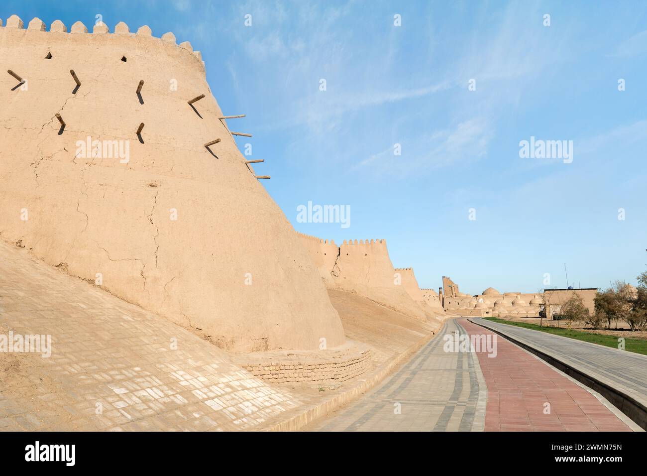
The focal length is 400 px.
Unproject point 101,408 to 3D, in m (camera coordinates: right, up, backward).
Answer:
(-2.57, -1.97, -4.66)

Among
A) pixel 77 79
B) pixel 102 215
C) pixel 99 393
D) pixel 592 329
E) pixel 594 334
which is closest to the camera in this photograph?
pixel 99 393

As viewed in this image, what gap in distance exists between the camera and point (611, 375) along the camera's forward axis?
31.7 feet

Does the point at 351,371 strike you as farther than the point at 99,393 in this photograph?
Yes

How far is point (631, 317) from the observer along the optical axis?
107 ft

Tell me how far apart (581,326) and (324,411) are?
141ft

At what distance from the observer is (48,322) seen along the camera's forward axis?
18.3 ft

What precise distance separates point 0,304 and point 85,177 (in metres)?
3.88

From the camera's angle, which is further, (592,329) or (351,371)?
(592,329)

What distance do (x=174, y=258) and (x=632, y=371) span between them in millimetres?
11652

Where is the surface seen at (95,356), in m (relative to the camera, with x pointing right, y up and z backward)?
(-3.12, -1.61, -5.50)

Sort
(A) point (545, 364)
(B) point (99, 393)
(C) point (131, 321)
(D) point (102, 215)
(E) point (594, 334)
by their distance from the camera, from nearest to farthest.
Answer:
(B) point (99, 393) → (C) point (131, 321) → (D) point (102, 215) → (A) point (545, 364) → (E) point (594, 334)

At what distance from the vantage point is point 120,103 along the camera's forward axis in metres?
9.91

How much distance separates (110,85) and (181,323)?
21.5 ft

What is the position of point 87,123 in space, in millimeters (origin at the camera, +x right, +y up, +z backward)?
(-5418, 2620, -9234)

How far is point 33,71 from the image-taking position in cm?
1014

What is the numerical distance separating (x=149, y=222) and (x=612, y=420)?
30.0 ft

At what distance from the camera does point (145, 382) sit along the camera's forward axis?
5.57m

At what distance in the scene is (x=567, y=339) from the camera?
21.8 m

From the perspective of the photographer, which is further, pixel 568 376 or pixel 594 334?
pixel 594 334

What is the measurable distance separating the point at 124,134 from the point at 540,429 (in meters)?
10.0

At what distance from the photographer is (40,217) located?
26.3 ft

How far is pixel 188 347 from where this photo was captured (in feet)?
23.3
